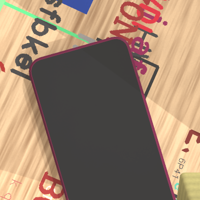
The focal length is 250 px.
Seen from the camera, the phone lies at a depth of 6.5 inches.
